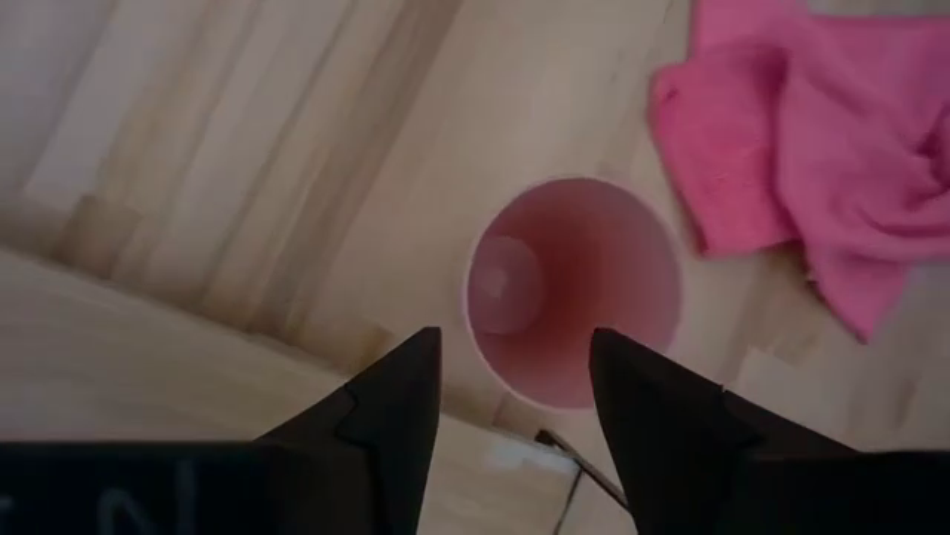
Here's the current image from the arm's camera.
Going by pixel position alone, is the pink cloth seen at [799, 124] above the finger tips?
yes
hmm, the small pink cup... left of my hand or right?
right
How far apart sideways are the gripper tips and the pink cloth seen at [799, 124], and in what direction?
right by 0.185 m
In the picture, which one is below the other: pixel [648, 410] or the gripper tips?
pixel [648, 410]
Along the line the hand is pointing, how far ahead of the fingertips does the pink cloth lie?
0.208 m
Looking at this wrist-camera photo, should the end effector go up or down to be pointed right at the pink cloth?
up
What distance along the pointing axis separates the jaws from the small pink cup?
0.133 m
